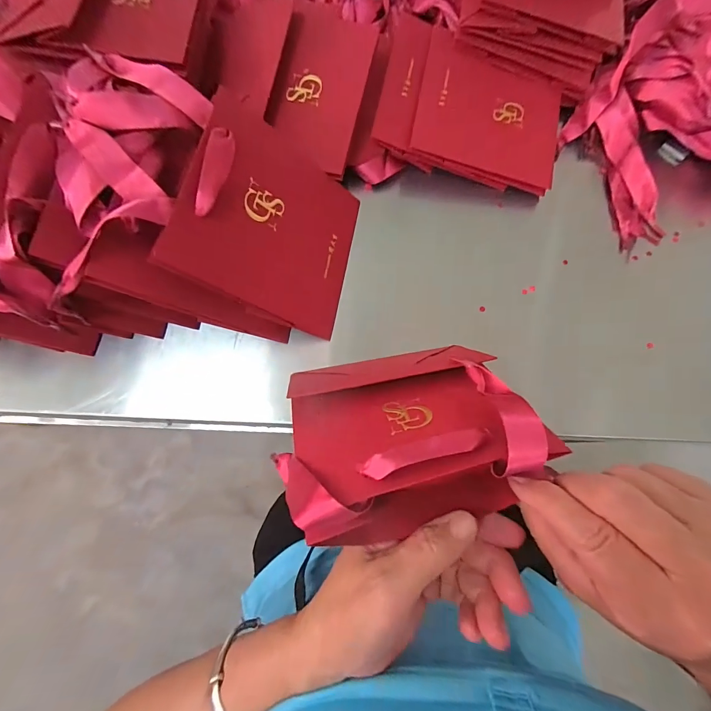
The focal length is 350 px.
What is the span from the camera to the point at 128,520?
3.299 feet

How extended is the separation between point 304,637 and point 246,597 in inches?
10.93

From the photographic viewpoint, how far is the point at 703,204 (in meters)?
0.375

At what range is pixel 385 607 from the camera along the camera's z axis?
6.47 inches

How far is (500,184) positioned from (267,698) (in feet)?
1.388

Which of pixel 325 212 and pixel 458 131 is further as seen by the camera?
pixel 458 131

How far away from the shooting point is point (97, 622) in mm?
943

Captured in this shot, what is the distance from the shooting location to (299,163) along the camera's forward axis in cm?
29.2

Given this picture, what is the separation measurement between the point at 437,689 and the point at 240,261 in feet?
0.911

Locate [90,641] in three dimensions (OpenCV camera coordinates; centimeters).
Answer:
(-72.0, 77.7, 96.0)

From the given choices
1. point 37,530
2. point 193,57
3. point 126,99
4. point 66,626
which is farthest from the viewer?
point 37,530

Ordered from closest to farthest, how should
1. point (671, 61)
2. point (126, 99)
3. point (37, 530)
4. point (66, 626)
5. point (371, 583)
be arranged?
point (371, 583) < point (126, 99) < point (671, 61) < point (66, 626) < point (37, 530)

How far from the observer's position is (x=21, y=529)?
3.525 ft

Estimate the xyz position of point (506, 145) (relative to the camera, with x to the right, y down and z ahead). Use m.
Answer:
(0.144, -0.200, 0.337)

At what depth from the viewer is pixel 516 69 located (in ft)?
1.127

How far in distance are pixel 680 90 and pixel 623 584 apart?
0.439 metres

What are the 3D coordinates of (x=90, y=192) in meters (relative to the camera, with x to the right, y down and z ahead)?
(-0.162, -0.100, 0.216)

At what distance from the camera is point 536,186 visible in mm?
337

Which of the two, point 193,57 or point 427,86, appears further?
point 427,86

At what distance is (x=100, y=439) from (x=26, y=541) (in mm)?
407

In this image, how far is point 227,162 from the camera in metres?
0.233

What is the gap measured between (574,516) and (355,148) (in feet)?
1.046

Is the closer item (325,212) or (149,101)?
(149,101)
